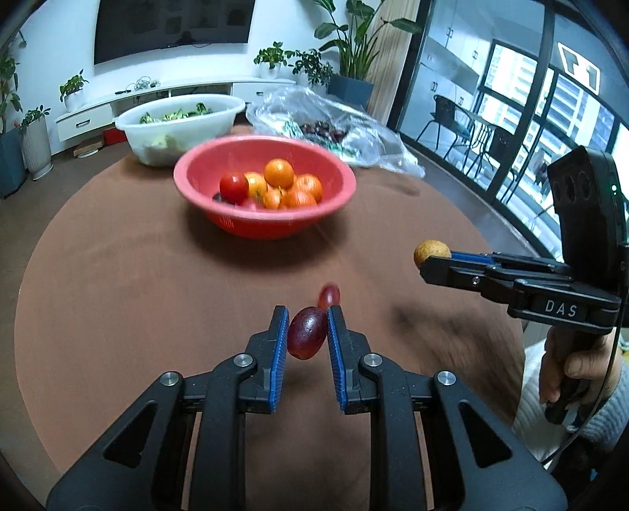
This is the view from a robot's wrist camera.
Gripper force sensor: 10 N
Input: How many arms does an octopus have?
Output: Eight arms.
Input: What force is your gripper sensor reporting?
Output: The gripper force sensor reads 10 N.
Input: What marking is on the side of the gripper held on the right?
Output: It has the letters DAS printed on it in white.
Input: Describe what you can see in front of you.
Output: A gripper reaches toward grapes over a round brown table holding bowls of produce and a plastic bag, while a person's hand holds another gripper on the right.
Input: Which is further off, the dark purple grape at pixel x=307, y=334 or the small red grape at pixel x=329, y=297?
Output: the small red grape
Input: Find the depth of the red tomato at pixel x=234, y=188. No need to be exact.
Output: 9 in
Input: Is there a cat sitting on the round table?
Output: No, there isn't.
